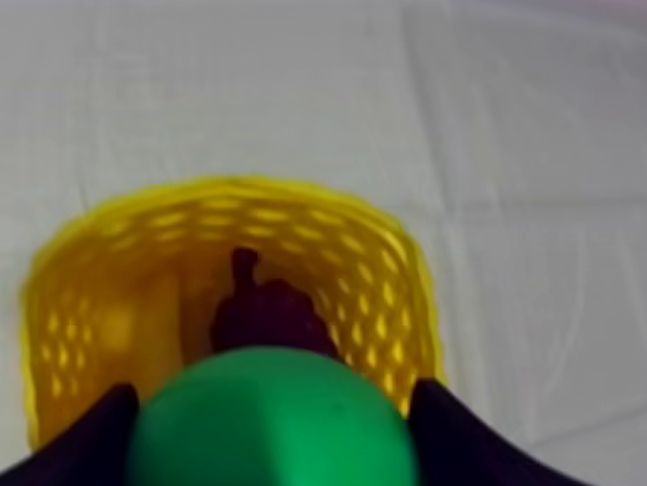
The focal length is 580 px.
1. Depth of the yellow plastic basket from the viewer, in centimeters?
31.4 cm
